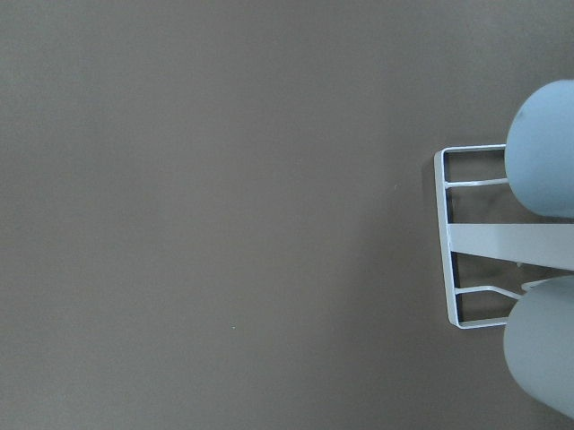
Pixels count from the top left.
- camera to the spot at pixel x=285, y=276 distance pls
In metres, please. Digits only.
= 0.313
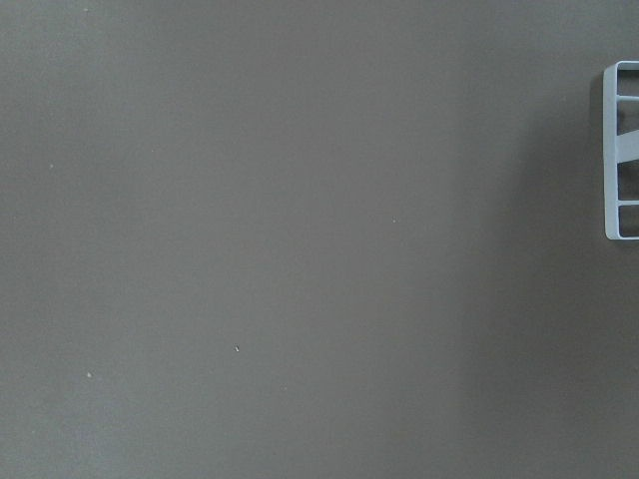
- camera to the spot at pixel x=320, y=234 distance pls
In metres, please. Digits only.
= 0.346
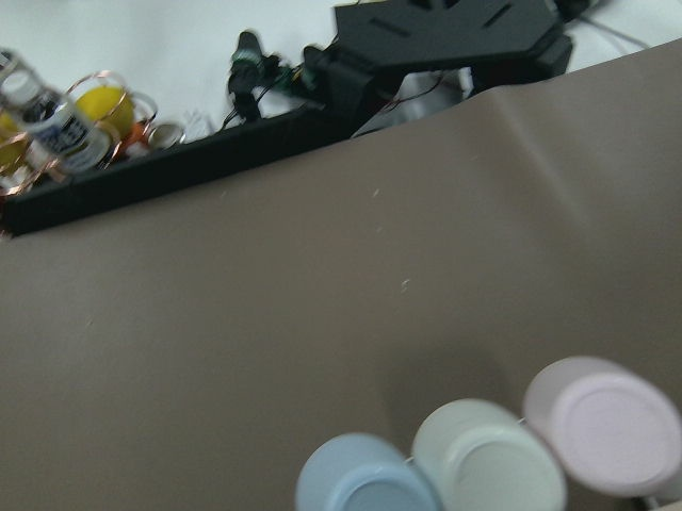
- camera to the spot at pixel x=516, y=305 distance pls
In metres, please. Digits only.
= 0.423
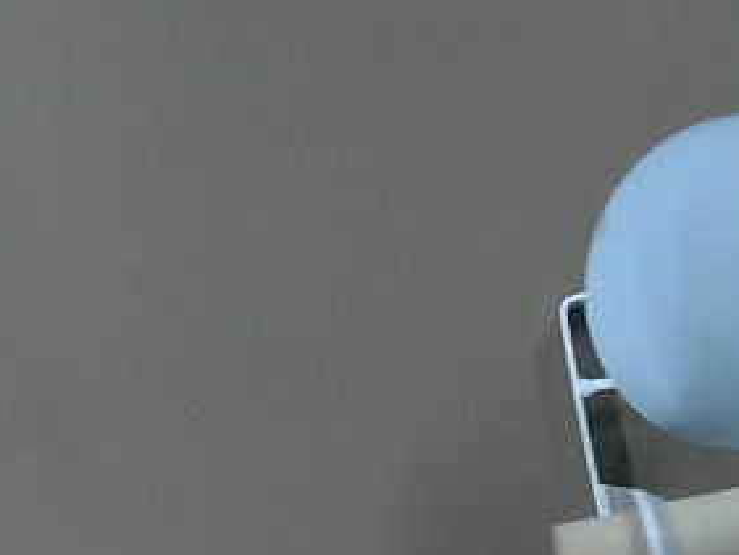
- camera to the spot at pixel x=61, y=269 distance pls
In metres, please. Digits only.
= 0.395
